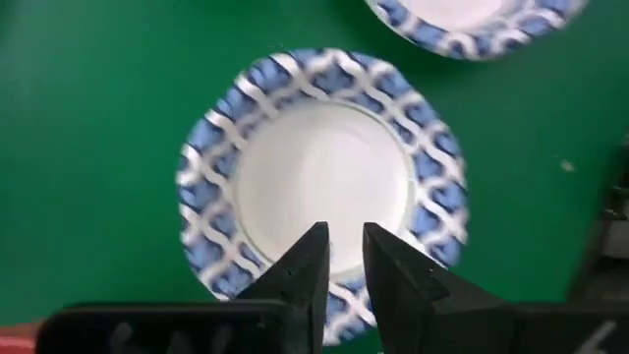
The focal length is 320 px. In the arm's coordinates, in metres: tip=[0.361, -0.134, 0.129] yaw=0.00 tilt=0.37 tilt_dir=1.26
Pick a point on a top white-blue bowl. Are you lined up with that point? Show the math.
Top white-blue bowl: pixel (489, 20)
Spot straight below the gripper: (311, 205)
Error right in the picture ≈ 0.134 m
Error up in the picture ≈ 0.139 m
Picture right, in the arm's axes = (cos(yaw), sin(yaw)) = (cos(0.00), sin(0.00)) = (1.000, 0.000)
Picture up, in the arm's axes = (-sin(yaw), cos(yaw)) = (0.000, 1.000)
Move = error right * picture right + error up * picture up = 0.134 * (1.000, 0.000) + 0.139 * (0.000, 1.000) = (0.134, 0.139) m
New position = tip + move = (0.361, -0.134) + (0.134, 0.139) = (0.495, 0.005) m
Distance to move = sqrt(0.134^2 + 0.139^2) = 0.193 m
Lined up (within 0.02 m)? 0.193 >= 0.02, so no
